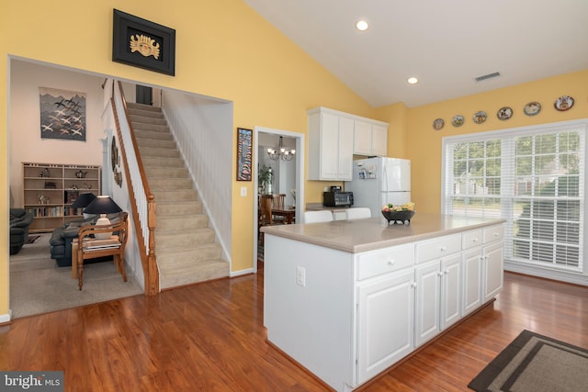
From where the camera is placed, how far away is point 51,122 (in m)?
7.61

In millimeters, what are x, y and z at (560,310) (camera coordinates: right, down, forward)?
(2766, 1190, 3195)

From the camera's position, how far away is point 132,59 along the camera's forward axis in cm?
321

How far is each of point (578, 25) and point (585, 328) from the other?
3180 millimetres

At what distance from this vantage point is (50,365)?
6.93ft

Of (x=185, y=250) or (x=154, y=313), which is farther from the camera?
(x=185, y=250)

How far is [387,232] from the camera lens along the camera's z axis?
7.40 ft

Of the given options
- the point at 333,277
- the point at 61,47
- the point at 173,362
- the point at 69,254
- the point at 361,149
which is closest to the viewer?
the point at 333,277

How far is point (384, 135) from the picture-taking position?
586cm

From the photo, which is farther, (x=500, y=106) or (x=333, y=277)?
(x=500, y=106)

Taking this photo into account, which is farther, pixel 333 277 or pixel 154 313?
pixel 154 313

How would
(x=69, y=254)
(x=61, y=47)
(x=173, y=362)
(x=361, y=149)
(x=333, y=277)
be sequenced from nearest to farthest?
(x=333, y=277) < (x=173, y=362) < (x=61, y=47) < (x=69, y=254) < (x=361, y=149)

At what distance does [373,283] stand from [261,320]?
143 centimetres

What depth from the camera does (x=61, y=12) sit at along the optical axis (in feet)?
9.43

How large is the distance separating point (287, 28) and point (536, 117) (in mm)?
3811

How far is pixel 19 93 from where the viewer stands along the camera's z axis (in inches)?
285

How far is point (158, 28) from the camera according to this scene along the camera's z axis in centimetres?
338

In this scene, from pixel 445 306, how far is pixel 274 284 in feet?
4.58

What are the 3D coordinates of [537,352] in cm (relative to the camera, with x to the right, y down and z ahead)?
(186, 119, 236)

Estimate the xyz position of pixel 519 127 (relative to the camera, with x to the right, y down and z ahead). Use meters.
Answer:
(3.31, -1.01, 4.52)

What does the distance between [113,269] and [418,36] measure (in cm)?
531

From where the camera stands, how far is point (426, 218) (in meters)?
3.31

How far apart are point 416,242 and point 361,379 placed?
0.95 m
